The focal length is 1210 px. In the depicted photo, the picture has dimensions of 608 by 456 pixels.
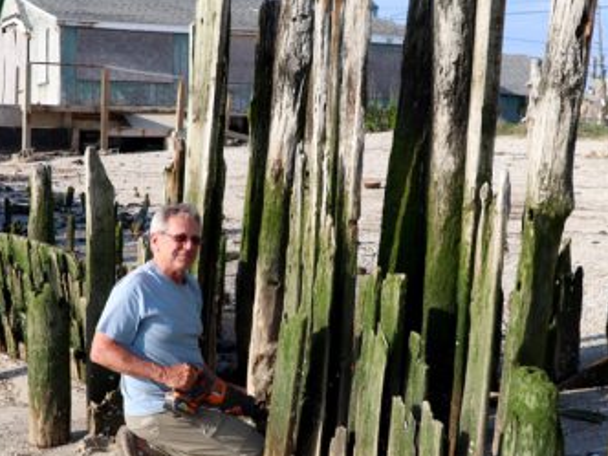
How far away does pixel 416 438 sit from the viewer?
14.4 feet

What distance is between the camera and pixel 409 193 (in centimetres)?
502

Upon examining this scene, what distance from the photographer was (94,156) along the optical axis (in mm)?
5400

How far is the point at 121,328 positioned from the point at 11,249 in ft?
5.64

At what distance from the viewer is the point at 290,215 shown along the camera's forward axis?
5363 mm

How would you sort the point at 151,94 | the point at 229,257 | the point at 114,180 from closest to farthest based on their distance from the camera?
the point at 229,257
the point at 114,180
the point at 151,94

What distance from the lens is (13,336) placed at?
679 centimetres

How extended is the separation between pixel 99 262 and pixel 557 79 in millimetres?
2275

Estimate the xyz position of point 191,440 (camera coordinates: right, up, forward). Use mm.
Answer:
(-470, -890, 5009)

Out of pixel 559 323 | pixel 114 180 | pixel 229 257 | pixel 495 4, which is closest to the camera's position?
pixel 495 4

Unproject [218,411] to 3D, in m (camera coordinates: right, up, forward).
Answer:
(-0.36, -0.78, 5.09)

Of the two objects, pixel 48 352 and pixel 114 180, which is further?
pixel 114 180

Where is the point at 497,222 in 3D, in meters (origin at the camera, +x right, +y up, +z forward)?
(0.66, 0.02, 4.22)

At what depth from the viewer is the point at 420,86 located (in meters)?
4.99

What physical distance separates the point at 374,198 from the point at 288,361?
35.7ft

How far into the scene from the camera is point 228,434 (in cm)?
507

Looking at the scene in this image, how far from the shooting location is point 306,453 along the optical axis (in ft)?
16.5

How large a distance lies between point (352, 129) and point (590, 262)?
6.43 meters

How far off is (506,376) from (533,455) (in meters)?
0.60

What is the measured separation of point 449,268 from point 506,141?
1670cm

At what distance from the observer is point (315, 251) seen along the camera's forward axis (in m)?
4.96

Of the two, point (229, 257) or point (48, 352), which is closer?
point (48, 352)

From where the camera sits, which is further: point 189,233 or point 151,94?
point 151,94
